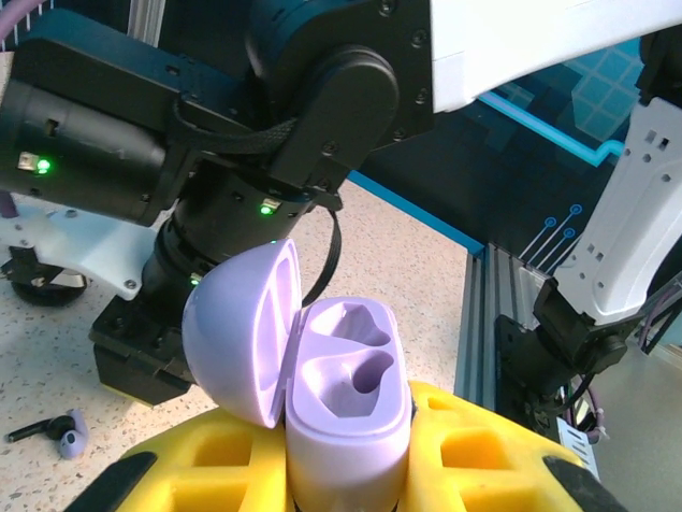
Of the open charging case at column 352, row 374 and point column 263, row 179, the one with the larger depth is point column 263, row 179.
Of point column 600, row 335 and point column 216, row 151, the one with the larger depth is point column 600, row 335.
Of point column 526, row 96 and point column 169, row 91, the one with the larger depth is point column 526, row 96.
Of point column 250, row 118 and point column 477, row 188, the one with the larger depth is point column 477, row 188.
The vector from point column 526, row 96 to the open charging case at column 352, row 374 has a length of 67.7 cm.
